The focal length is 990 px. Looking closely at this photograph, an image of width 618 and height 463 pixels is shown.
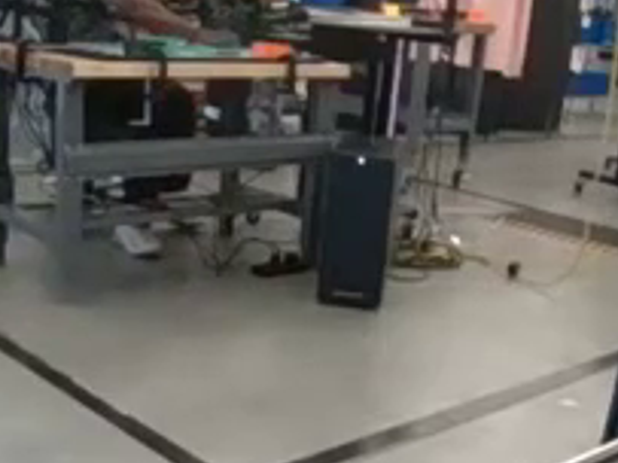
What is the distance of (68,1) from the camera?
3.59 metres

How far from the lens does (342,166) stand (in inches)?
148.85

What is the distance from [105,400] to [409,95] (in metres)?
2.66

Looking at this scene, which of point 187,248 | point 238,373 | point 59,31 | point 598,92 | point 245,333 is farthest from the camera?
point 598,92

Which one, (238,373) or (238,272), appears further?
(238,272)

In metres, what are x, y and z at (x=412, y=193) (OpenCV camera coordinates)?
(0.518, -0.181, 5.105)

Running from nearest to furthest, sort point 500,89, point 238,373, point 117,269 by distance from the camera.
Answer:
point 238,373
point 117,269
point 500,89

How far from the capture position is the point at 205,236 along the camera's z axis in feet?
15.09

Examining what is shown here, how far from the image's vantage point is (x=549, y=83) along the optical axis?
6.13m

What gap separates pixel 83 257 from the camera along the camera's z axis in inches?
163.24

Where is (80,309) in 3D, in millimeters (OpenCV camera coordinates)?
(-823, 281, 3515)

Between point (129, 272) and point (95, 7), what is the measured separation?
1037 millimetres

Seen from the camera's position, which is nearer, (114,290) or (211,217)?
(114,290)

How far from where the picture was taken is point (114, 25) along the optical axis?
11.954ft

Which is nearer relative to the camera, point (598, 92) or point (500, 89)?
point (500, 89)

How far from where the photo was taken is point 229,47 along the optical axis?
3895 mm

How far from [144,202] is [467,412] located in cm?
196.1

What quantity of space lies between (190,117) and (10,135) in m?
0.76

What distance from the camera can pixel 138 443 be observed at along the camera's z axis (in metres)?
2.48

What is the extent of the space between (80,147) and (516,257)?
2227 millimetres

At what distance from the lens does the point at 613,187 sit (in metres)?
6.08

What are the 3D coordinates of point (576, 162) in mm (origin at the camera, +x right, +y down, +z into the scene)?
(1661, -411, 6319)

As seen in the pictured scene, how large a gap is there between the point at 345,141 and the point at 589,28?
294.9cm
